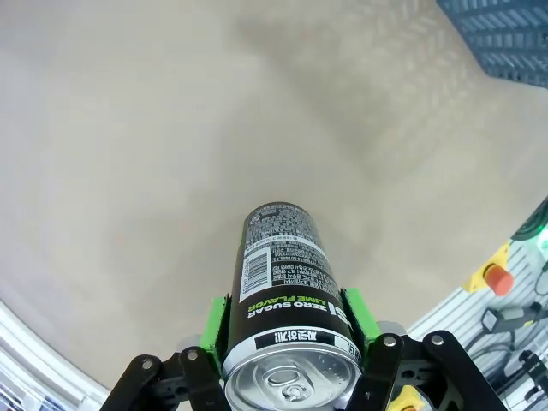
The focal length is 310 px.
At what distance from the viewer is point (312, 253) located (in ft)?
0.50

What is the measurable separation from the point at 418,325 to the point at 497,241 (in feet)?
0.90

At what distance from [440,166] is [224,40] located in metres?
0.20

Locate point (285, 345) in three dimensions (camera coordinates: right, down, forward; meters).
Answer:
(0.002, 0.040, 0.095)

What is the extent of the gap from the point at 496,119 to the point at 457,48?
76 mm

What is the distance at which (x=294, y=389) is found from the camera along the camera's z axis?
0.333ft

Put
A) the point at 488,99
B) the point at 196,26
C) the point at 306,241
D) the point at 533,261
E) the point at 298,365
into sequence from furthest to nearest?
1. the point at 533,261
2. the point at 488,99
3. the point at 196,26
4. the point at 306,241
5. the point at 298,365

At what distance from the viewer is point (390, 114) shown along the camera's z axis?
0.729 ft

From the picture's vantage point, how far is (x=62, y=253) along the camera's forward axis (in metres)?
0.25

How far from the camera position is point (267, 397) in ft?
0.34

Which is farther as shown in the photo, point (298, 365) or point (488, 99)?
point (488, 99)

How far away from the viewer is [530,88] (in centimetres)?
21.5

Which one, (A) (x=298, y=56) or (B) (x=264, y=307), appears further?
(A) (x=298, y=56)

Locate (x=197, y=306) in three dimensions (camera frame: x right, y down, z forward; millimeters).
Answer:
(-78, 81, 277)

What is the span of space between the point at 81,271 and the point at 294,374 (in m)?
0.25

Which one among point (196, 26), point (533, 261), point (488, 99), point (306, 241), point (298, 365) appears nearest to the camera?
point (298, 365)

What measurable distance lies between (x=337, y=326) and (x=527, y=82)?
0.23 metres

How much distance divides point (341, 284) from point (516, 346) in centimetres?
64.3

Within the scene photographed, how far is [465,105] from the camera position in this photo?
0.22 meters

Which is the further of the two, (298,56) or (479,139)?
(479,139)

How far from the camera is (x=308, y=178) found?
0.24 metres

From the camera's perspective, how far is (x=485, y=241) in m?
0.27

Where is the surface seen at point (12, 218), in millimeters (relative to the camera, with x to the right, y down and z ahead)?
(-269, -2, 229)
